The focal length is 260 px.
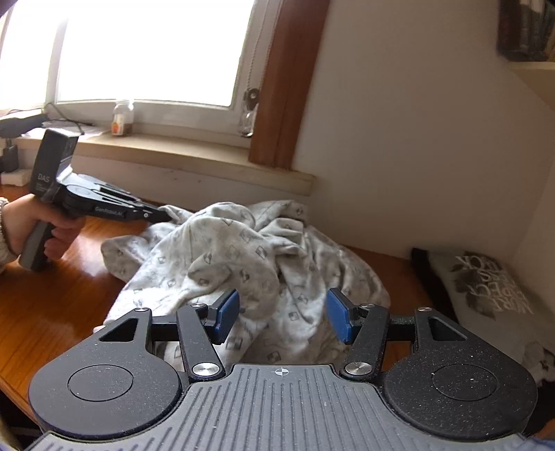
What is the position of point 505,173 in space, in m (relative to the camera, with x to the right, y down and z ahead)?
(0.469, -0.129, 0.396)

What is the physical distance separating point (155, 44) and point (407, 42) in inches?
21.70

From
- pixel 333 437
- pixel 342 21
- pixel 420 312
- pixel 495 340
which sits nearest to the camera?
pixel 333 437

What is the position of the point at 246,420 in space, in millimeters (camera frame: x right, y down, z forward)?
(-7, 35, 39)

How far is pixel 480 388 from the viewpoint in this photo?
3.9 cm

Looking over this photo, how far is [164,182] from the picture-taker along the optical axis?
0.500 meters

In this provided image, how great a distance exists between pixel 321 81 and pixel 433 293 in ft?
1.366

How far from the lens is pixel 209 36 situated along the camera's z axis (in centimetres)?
43.5

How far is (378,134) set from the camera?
1.351 feet

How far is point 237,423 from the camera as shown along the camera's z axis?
0.039m

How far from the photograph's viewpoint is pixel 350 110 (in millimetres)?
399

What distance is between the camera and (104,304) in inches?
9.60

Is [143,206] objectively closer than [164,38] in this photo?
Yes

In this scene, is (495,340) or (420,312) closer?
(420,312)

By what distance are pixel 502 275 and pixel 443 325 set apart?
0.531 metres

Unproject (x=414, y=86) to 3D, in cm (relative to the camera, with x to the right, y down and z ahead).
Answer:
(22.5, -25.7, 36.2)

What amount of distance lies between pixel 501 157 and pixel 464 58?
21.5cm

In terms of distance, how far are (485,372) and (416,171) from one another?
1.504 feet

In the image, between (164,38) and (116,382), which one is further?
(164,38)

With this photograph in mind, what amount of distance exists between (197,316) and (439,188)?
49.9 centimetres

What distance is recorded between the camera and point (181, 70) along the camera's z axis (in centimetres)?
47.1

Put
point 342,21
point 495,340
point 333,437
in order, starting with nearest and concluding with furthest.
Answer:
point 333,437 → point 495,340 → point 342,21

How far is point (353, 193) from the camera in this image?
18.36 inches
